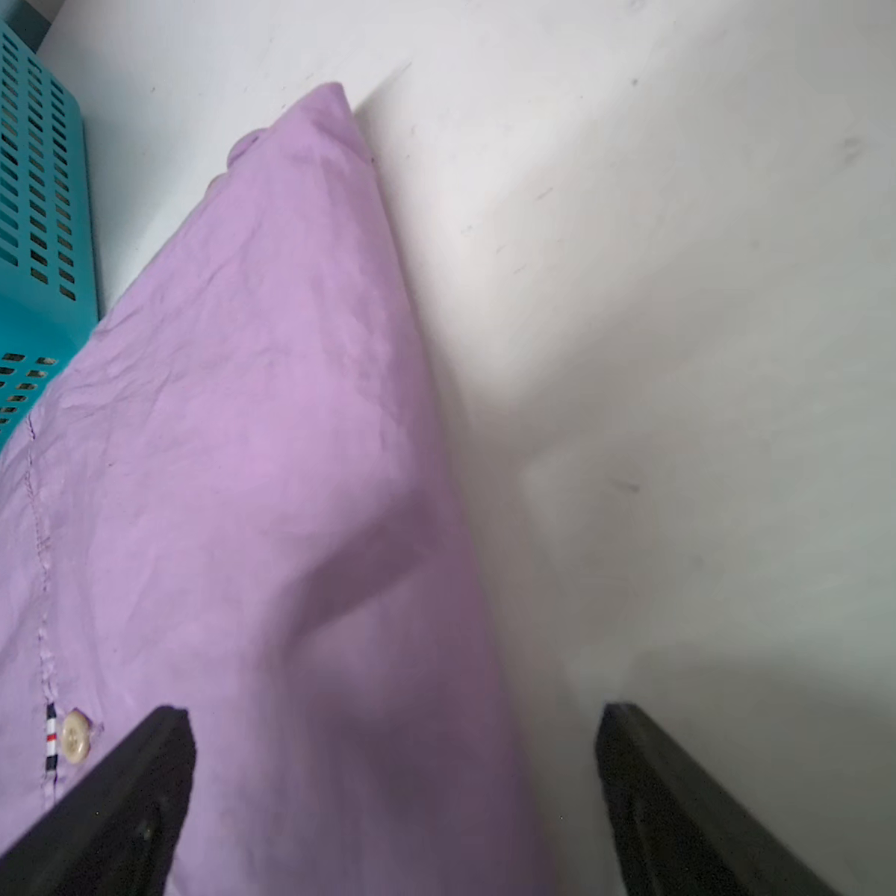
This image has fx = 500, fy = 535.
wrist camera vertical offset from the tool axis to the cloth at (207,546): up by 0.6 centimeters
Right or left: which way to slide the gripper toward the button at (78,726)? left
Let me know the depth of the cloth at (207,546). ~13.3 centimeters
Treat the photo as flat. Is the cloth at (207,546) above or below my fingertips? above
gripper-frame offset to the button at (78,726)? left by 9.8 centimeters, down by 5.6 centimeters, forward by 4.0 centimeters
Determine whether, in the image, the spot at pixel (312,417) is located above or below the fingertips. above
